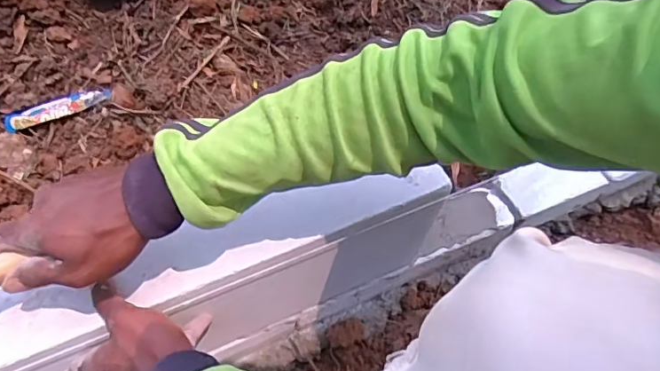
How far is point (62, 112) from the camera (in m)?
0.66
